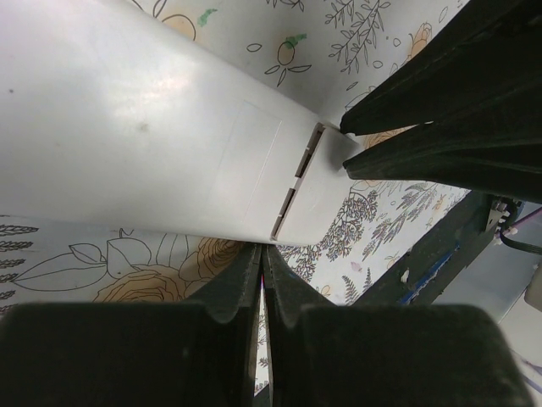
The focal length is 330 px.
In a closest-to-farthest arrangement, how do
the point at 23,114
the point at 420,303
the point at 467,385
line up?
the point at 467,385
the point at 23,114
the point at 420,303

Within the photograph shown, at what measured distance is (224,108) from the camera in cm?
9.6

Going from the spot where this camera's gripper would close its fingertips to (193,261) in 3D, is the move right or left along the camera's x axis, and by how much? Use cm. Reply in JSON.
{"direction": "left", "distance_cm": 2.7}

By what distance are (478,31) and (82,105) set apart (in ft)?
0.325

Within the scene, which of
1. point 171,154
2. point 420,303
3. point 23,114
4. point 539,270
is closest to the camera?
point 23,114

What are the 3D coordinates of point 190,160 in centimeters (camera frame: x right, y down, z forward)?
(-2.1, -1.3, 9.5)

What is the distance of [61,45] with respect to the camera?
69mm

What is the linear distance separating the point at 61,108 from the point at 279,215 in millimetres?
79

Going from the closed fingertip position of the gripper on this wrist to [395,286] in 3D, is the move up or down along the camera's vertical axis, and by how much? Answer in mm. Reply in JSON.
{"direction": "down", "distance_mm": 48}

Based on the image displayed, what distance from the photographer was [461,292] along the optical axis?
0.414 meters

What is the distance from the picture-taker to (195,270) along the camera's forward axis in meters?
0.136

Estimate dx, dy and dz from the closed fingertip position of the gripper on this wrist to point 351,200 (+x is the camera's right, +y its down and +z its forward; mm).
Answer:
(50, -21, 36)

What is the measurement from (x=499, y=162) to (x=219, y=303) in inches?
3.47

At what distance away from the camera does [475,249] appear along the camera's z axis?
0.378 meters

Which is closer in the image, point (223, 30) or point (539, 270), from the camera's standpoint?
point (223, 30)

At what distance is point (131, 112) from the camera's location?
81 mm

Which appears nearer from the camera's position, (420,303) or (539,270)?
(420,303)

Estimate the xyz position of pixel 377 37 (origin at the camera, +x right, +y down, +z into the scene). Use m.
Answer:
(0.051, -0.076, 0.148)

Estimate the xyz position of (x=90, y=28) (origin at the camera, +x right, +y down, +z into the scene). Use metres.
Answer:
(-0.037, -0.038, 0.071)

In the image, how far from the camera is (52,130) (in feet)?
0.237

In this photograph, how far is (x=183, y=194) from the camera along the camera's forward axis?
0.098 metres

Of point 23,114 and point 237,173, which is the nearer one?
point 23,114

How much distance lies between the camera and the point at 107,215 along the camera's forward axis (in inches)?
3.42

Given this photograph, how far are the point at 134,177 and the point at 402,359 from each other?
7.7 cm

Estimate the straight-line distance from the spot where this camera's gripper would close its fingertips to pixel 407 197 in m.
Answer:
0.127

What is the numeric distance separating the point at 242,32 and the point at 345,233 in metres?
0.125

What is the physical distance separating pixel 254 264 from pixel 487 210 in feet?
1.106
